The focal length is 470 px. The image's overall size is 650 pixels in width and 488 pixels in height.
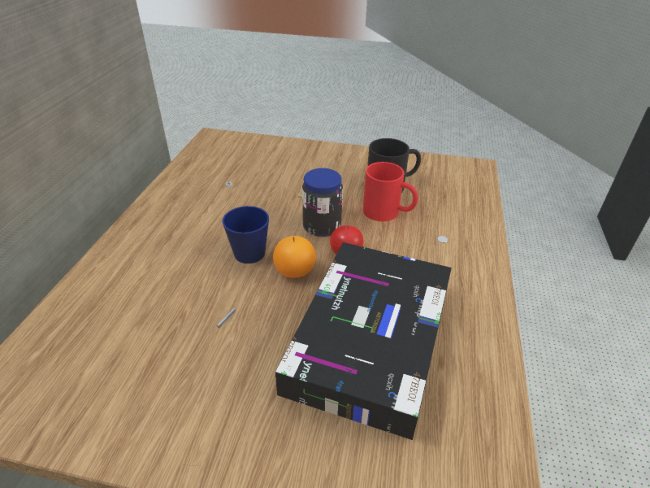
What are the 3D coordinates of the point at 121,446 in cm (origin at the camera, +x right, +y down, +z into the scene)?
(-24.8, 24.6, 57.9)

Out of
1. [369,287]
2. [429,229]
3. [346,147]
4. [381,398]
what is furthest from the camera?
[346,147]

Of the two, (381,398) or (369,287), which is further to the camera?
(369,287)

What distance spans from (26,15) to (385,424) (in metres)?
0.868

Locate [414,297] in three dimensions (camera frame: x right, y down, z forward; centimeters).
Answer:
(13.4, 7.9, 70.6)

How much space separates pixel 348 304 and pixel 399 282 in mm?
93

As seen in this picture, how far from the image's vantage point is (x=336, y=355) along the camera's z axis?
622mm

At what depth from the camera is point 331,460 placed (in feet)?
1.866

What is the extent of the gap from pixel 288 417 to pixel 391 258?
0.301 meters

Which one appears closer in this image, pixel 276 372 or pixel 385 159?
pixel 276 372

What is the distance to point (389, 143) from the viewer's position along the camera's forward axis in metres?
1.017

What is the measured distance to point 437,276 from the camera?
0.742m

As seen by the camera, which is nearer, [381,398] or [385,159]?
[381,398]

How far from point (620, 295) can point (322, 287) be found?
1928 millimetres

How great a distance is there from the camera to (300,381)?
59.5cm

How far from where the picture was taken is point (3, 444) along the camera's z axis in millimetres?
579

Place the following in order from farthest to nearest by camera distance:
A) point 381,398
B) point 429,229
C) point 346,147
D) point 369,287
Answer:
point 346,147
point 429,229
point 369,287
point 381,398

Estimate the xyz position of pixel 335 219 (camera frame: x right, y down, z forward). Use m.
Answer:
(0.020, -0.046, 0.881)

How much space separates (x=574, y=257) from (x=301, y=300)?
198.5 centimetres

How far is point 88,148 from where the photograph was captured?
1.003m

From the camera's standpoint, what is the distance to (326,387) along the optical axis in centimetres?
58.5

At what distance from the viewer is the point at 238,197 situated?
100.2cm

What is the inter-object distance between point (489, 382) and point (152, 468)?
0.448 meters
